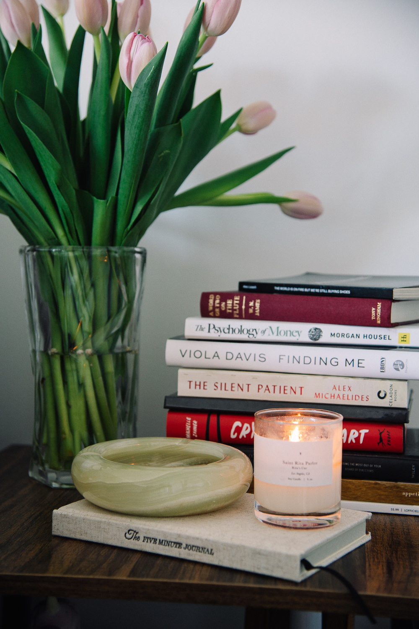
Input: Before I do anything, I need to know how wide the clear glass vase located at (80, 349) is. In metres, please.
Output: 0.099 m.
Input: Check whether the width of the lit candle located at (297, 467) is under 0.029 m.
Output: No.
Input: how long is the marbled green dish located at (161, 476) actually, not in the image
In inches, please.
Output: 5.3 in.
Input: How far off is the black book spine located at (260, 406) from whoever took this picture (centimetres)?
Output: 69.9 cm.
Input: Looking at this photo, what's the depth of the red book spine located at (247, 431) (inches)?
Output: 27.5 in.
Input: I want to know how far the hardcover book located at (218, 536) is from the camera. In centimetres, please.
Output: 55.9 cm.
